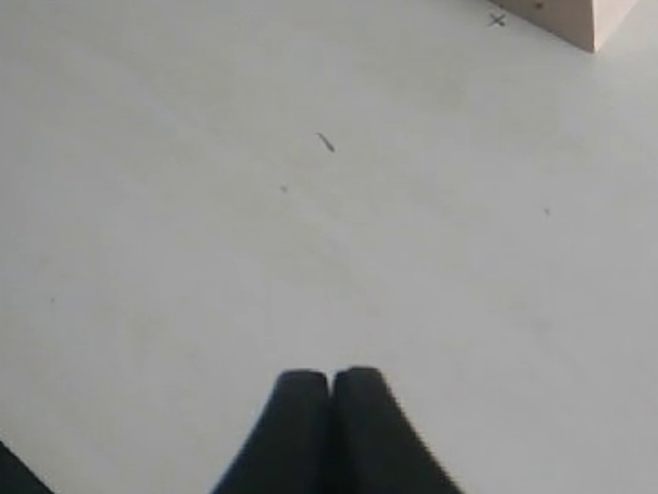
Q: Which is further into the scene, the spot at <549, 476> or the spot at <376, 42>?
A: the spot at <376, 42>
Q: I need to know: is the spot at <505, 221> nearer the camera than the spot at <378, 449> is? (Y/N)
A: N
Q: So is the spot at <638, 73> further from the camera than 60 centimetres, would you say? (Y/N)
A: N
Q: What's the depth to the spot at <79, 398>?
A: approximately 45.7 centimetres
